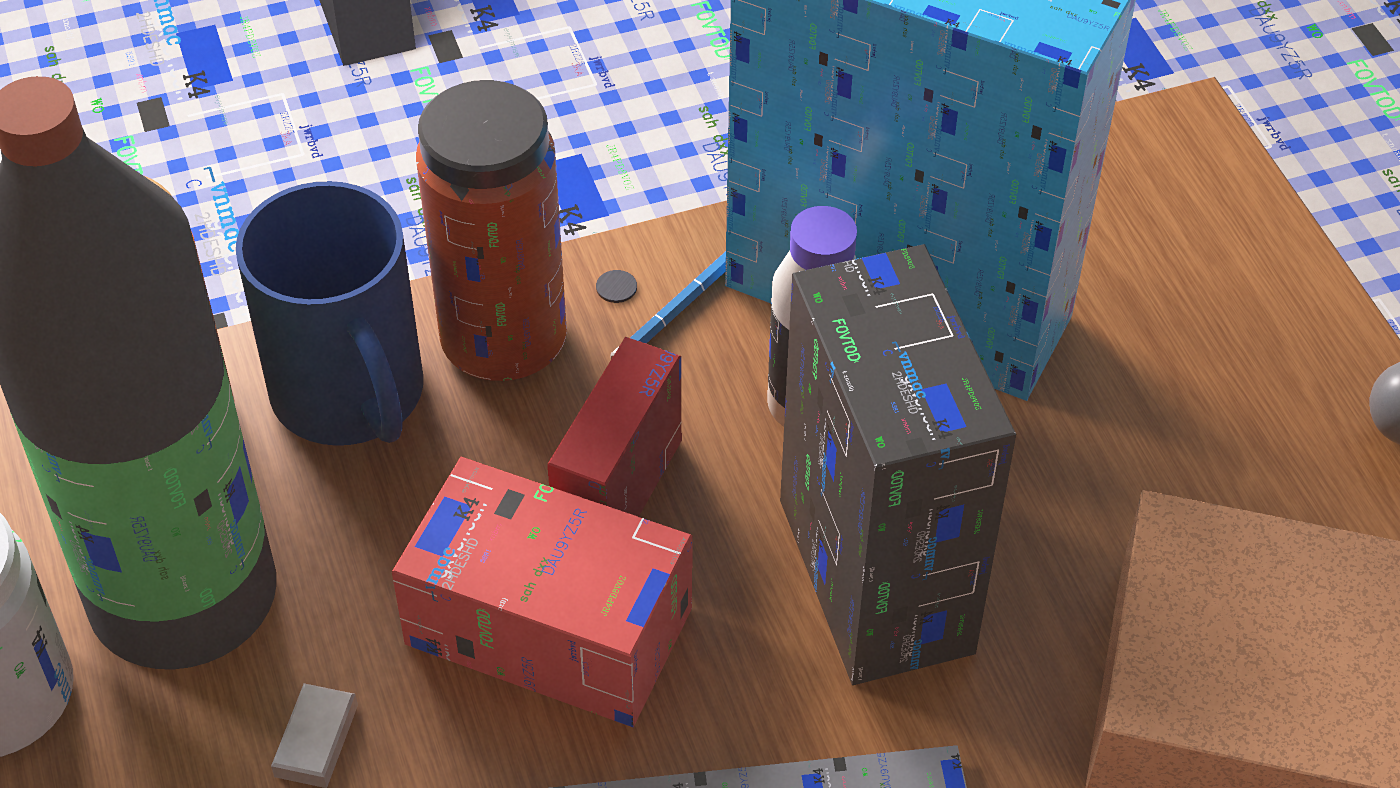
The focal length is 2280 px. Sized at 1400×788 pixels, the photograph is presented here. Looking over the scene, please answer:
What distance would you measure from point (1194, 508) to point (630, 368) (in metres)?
0.263

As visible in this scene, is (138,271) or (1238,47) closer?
(138,271)

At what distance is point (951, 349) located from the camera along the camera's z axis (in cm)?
93.9

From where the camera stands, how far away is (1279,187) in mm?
1226

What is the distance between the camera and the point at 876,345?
94.0 centimetres

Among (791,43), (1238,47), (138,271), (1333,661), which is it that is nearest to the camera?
(138,271)

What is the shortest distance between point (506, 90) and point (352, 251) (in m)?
0.124

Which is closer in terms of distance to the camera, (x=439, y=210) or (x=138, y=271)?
(x=138, y=271)

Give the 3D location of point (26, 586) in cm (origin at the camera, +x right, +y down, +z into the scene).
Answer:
(-28.1, 8.0, 95.4)

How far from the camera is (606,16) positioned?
2.614 meters

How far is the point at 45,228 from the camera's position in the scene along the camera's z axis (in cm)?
83.6

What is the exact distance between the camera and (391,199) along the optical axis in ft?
7.985

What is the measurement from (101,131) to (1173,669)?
1.800 metres

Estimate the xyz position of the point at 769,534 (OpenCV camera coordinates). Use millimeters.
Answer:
(33, 67, 1083)

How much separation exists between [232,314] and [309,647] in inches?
52.69

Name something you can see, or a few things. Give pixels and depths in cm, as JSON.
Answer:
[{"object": "jar", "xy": [492, 228], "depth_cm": 104.7}, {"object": "pencil", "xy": [680, 301], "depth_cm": 116.3}]

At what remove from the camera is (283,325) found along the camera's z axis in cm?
104.9

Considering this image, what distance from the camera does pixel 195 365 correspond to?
907 mm
